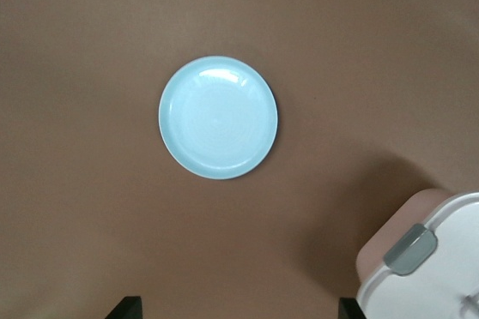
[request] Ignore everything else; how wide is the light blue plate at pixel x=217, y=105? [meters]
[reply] That'd be about 0.184 meters.
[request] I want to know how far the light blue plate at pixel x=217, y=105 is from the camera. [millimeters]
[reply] Somewhere near 518 millimeters.
